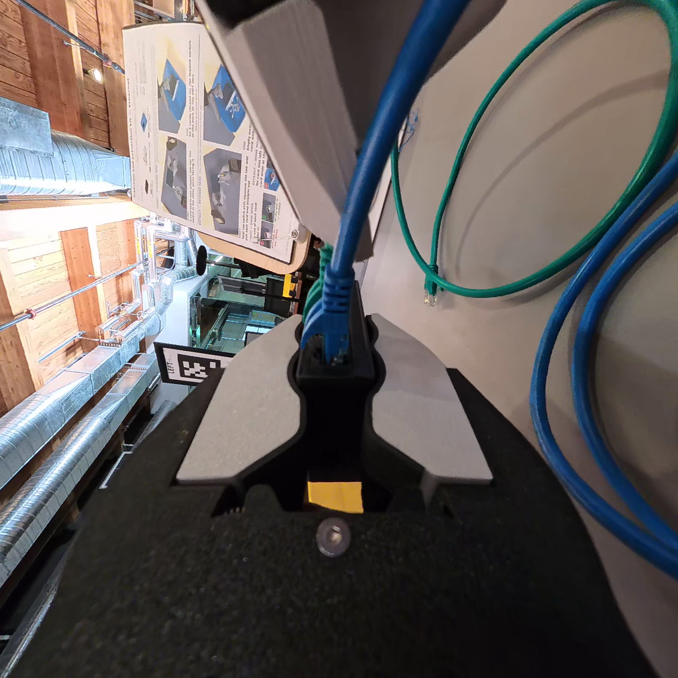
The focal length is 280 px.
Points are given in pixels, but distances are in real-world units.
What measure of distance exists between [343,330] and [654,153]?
14.9 centimetres

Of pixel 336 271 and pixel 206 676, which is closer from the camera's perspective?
pixel 206 676

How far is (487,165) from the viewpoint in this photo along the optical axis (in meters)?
0.22

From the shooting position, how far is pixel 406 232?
0.962 ft

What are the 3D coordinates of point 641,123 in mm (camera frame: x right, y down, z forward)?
(133, -95, 126)

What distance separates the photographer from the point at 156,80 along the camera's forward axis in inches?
18.63

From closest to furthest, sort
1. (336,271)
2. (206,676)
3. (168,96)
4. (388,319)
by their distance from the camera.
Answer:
1. (206,676)
2. (336,271)
3. (388,319)
4. (168,96)

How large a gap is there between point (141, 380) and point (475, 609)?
218.48 inches

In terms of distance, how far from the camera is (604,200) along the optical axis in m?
0.14

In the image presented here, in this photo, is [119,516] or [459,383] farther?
[459,383]

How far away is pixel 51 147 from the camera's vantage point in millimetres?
2077

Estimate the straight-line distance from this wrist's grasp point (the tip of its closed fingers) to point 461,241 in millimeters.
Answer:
164

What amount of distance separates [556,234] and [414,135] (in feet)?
1.00

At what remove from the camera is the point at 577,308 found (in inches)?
5.55

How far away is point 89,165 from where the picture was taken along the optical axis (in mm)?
2523

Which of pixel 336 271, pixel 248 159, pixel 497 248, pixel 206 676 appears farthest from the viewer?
pixel 248 159

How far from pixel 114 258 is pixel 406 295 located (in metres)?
5.69

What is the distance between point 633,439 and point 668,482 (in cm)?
1.6

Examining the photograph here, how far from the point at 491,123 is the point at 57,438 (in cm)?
498.1

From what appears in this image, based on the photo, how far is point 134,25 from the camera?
47.9 cm

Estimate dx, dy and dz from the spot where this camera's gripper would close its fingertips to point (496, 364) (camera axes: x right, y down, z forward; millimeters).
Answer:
(104, 26, 43)

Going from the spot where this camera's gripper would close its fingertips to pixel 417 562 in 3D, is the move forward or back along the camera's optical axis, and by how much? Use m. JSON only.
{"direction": "back", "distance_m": 0.097}

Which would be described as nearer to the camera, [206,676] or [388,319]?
[206,676]

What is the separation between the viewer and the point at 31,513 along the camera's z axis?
2.66 m

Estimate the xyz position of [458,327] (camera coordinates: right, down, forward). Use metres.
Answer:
(0.097, -0.009, 0.230)

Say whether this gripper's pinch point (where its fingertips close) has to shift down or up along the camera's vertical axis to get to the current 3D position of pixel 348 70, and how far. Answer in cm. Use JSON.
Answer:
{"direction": "up", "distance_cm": 4.1}

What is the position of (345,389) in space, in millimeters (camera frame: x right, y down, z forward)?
(2, 15, 86)
